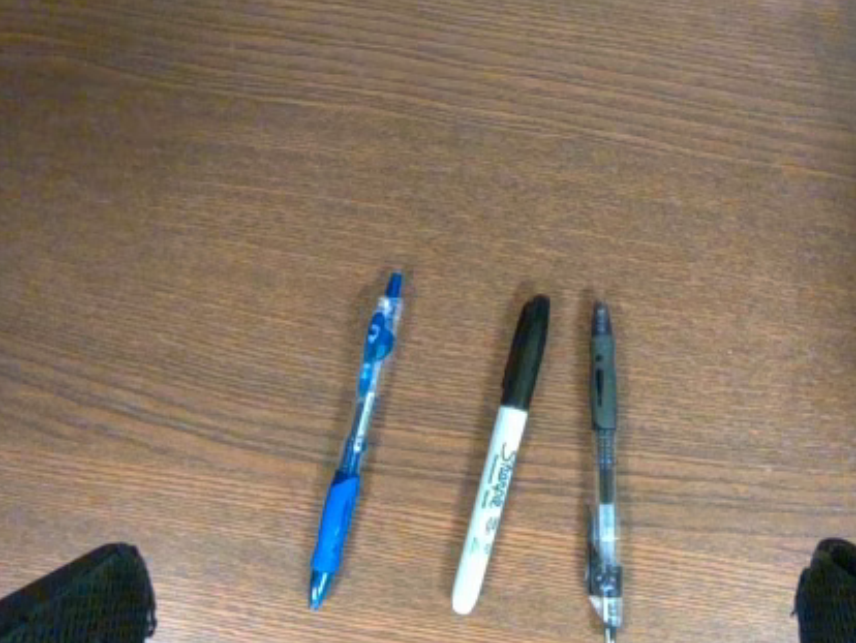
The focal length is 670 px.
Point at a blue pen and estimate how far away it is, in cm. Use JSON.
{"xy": [340, 507], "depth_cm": 27.7}
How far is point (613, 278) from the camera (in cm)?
30.1
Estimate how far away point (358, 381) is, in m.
0.287
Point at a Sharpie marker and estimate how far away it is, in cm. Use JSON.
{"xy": [532, 327], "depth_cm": 28.8}
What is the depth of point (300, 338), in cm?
29.7
